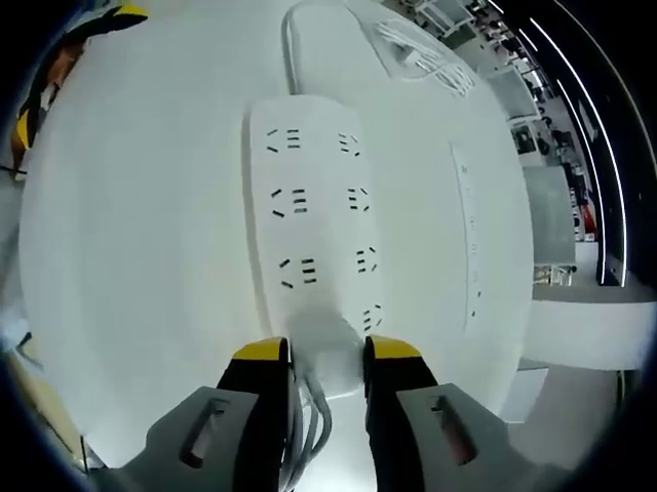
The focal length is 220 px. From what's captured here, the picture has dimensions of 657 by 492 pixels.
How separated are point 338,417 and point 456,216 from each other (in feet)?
0.93

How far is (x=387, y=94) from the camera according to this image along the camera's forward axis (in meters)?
0.22

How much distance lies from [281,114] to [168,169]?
0.306 feet

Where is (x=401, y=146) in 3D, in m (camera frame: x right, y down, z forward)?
(0.084, -0.113, 0.218)

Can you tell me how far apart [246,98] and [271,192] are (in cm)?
10.0

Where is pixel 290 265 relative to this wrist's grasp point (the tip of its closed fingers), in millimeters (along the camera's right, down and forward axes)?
(-34, -43, 6)

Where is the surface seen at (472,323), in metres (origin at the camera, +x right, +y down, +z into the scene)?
(0.235, 0.125, 0.278)

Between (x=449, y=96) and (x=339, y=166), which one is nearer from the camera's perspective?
(x=339, y=166)

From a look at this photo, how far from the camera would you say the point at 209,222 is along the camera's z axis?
5.38 inches

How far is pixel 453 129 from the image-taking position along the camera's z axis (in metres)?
0.28

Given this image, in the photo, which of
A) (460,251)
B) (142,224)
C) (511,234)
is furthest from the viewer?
(511,234)

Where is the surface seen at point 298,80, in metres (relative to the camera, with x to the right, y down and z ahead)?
(-0.029, -0.163, 0.167)

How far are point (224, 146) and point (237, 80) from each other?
0.07 m

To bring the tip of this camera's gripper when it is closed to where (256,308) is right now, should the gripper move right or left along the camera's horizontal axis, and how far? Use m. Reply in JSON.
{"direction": "left", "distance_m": 0.063}

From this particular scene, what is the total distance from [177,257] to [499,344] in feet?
1.99

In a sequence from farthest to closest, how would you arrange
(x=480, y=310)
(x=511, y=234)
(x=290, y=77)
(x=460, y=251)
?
(x=511, y=234) → (x=480, y=310) → (x=460, y=251) → (x=290, y=77)

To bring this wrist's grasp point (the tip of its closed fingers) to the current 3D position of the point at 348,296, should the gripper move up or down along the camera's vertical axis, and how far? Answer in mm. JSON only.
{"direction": "up", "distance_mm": 21}

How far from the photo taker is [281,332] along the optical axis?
135 millimetres

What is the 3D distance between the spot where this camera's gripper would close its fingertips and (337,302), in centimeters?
2.2

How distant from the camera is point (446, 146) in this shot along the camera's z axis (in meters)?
0.26

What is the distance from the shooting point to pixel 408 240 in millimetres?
213

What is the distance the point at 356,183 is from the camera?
0.15 meters

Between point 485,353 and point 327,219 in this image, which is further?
point 485,353

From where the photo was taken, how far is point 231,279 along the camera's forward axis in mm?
142

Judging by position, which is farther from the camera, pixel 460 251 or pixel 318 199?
pixel 460 251

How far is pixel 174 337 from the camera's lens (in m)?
0.12

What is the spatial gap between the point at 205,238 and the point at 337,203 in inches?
3.73
